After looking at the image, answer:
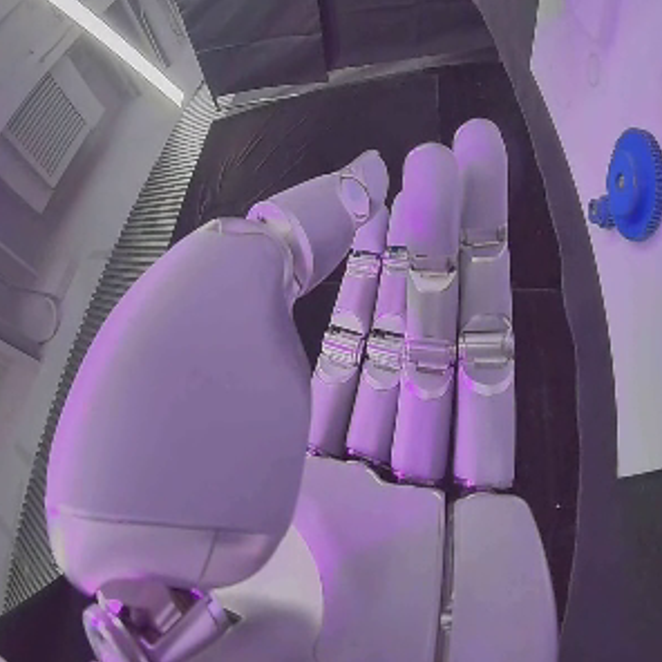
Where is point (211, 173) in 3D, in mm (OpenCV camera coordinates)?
(-515, -547, 1173)

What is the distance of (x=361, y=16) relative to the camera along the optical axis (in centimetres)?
93.2

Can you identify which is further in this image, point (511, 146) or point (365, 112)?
point (365, 112)

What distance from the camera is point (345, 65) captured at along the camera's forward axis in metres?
1.116

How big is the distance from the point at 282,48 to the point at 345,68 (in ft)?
0.932

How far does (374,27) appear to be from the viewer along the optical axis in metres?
0.960

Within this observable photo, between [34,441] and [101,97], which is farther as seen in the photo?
[101,97]

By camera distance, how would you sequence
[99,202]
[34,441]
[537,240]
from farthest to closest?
[99,202] → [34,441] → [537,240]

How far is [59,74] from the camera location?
44.50 inches

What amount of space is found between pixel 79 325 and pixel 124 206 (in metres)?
0.577

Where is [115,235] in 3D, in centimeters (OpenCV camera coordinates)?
(-107.8, -36.2, 123.9)

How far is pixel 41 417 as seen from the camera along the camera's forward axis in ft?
3.198

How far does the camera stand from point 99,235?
1266 mm

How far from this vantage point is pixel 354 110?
1.046 metres

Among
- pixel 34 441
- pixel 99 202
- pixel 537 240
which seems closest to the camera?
pixel 537 240

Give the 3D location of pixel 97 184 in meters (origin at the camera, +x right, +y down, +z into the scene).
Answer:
(-1.471, -0.716, 1.451)

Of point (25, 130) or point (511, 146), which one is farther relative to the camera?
point (25, 130)

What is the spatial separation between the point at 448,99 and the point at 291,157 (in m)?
0.613

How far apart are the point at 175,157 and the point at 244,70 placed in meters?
0.524

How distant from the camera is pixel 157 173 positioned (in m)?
1.339

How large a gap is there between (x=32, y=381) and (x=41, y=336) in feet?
0.642

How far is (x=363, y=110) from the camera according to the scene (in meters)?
1.030

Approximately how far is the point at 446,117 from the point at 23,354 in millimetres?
2114
